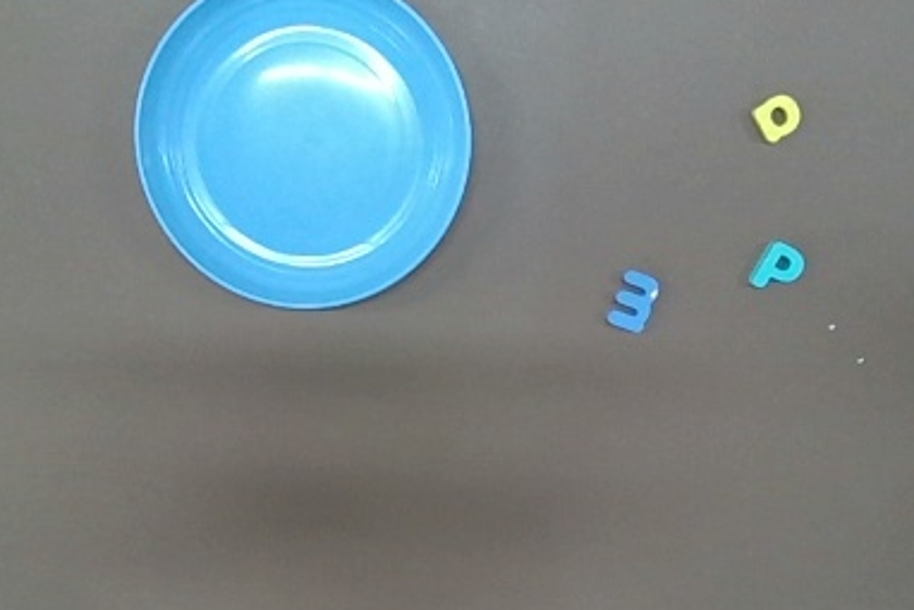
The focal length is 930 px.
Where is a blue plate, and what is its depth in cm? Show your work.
Pixel: (302, 116)
Edges: (137, 137), (470, 137)
Size in the image = 470 − 137 = 333 px
Physical size ≈ 19.6 cm
Depth = focal length × physical size ÷ size in the image = 930 × 19.6 ÷ 333 = 54.7 cm
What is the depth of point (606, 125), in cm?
56.8
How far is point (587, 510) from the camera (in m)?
0.626
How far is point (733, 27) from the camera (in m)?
0.555
